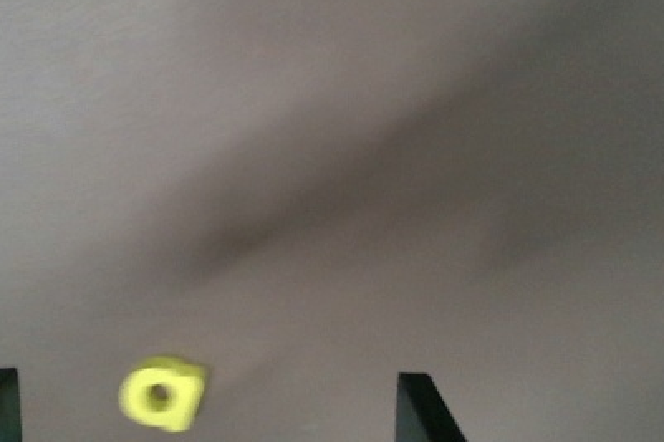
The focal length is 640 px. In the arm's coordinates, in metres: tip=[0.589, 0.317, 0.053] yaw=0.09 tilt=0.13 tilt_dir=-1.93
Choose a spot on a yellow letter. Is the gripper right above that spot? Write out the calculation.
Yellow letter: pixel (164, 391)
Where the gripper would land: (232, 287)
Gap right in the image ≈ -0.026 m
Gap up in the image ≈ -0.042 m
Image right, in the arm's axes = (cos(yaw), sin(yaw)) = (cos(0.09), sin(0.09)) = (0.996, 0.090)
Image up, in the arm's axes = (-sin(yaw), cos(yaw)) = (-0.090, 0.996)
Move = gap right · image right + gap up · image up = -0.026 · (0.996, 0.090) + (-0.042) · (-0.090, 0.996) = (-0.022, -0.044) m
Goal = tip + move = (0.589, 0.317) + (-0.022, -0.044) = (0.567, 0.273) m
Length of the move = √((-0.022)² + (-0.044)²) = 0.049 m
Lined up (within 0.02 m)? 0.049 ≥ 0.02, so no
